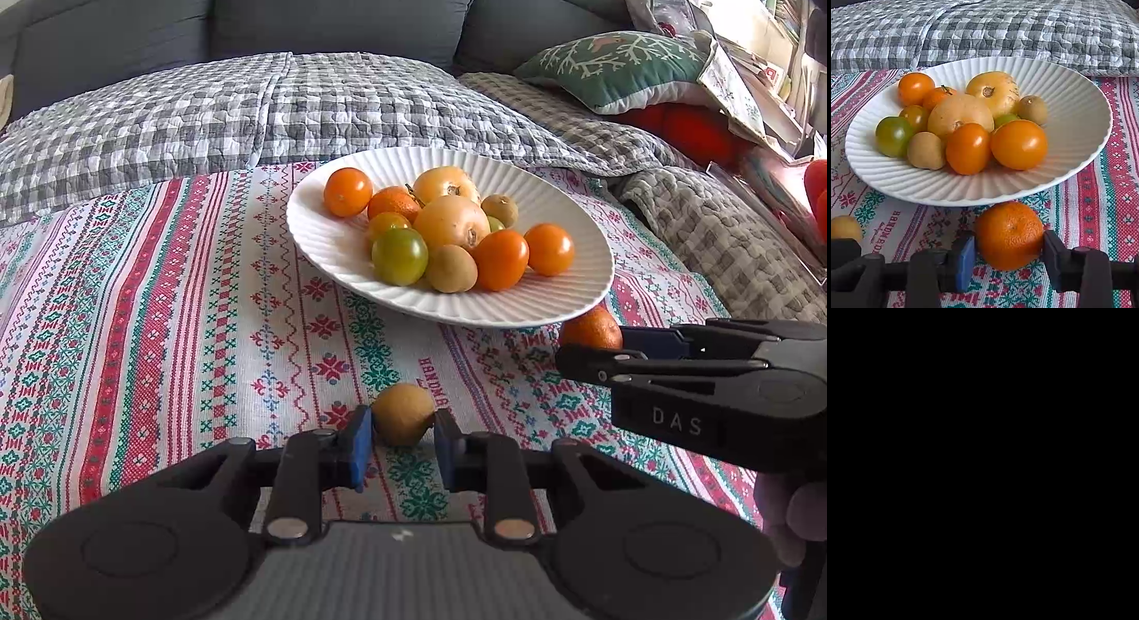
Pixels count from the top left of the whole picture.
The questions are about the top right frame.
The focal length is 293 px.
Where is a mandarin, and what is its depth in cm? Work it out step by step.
Pixel: (1009, 239)
Edges: (992, 206), (1026, 265)
Apparent size = sqrt((1026 - 992)^2 + (265 - 206)^2) = 68 px
Physical size ≈ 3.3 cm
Depth = focal length * physical size / apparent size = 293 * 3.3 / 68 = 14.2 cm
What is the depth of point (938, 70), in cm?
29.7
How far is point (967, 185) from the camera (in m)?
0.177
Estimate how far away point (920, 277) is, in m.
0.076
